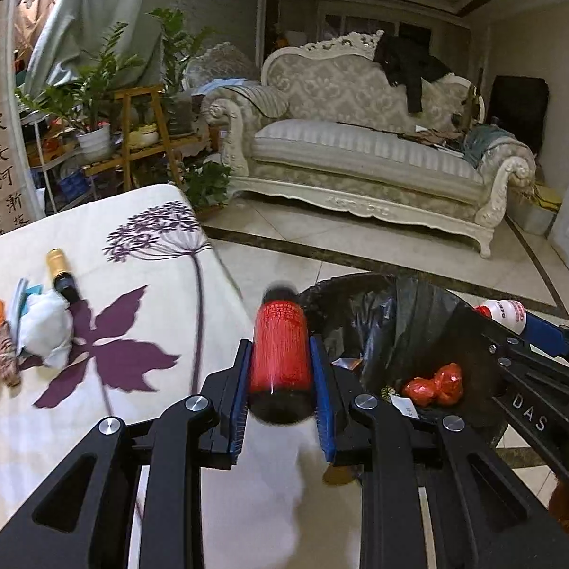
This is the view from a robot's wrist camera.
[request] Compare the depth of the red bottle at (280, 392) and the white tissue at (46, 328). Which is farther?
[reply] The white tissue is further away.
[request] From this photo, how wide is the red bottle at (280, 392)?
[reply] About 0.02 m across.
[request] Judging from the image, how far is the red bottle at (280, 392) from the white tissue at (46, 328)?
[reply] I get 0.17 m.
